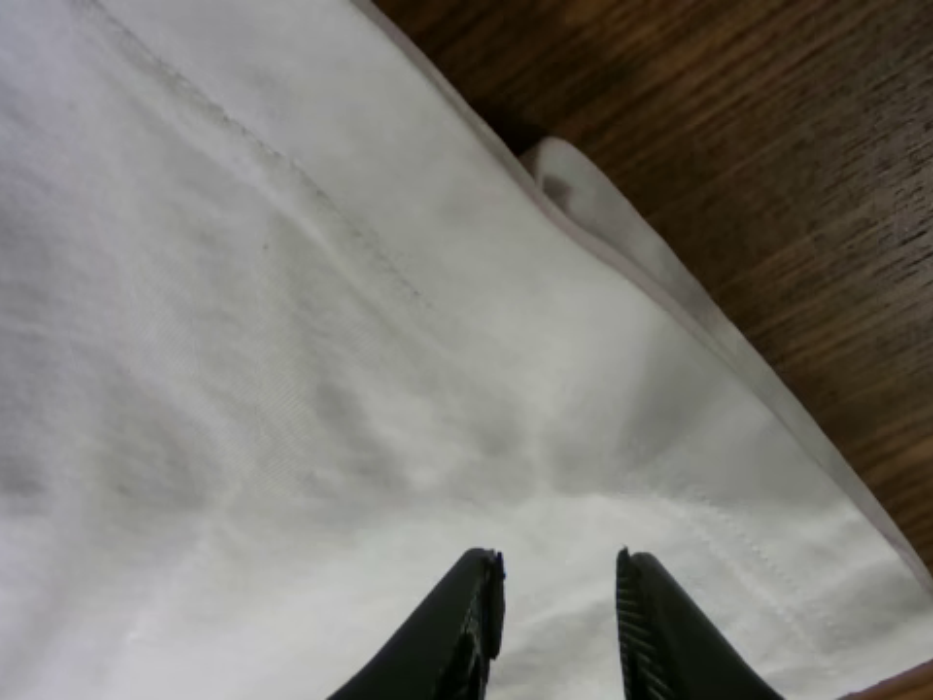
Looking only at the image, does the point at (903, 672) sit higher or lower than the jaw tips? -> lower
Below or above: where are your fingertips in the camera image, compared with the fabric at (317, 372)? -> below
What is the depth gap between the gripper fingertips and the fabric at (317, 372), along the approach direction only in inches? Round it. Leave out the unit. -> 1
